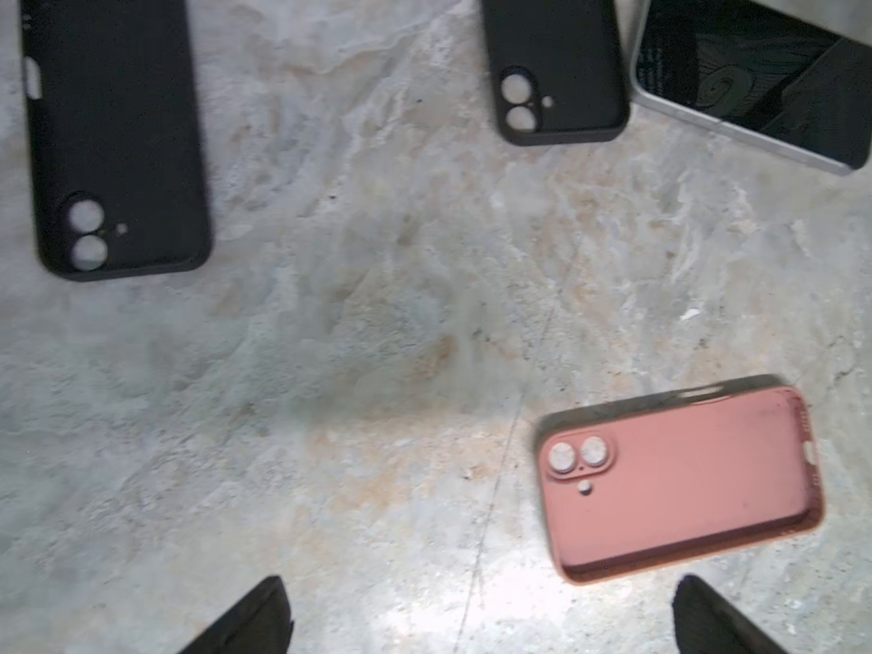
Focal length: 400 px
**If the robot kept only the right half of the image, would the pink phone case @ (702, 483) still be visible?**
Yes.

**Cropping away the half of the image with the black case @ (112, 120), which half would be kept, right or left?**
Right.

